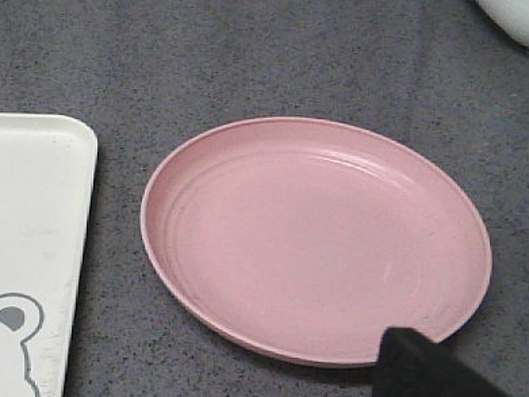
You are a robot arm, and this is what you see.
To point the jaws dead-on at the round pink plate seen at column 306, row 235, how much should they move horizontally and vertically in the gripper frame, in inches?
Right by 3.2in and down by 3.7in.
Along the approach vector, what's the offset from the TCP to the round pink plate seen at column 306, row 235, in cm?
27.7cm.
